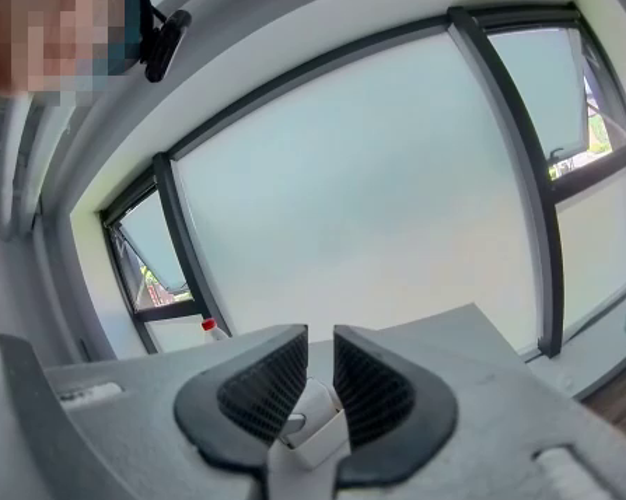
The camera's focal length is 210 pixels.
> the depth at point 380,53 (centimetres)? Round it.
It's about 66 centimetres away.
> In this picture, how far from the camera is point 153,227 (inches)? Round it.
Roughly 50 inches from the viewpoint.
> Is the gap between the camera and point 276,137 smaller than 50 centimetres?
Nope
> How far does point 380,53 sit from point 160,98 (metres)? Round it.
Around 0.96 metres, point to point.
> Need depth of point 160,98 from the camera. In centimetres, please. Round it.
I'd say 60 centimetres.
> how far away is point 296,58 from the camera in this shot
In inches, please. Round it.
Approximately 26 inches.
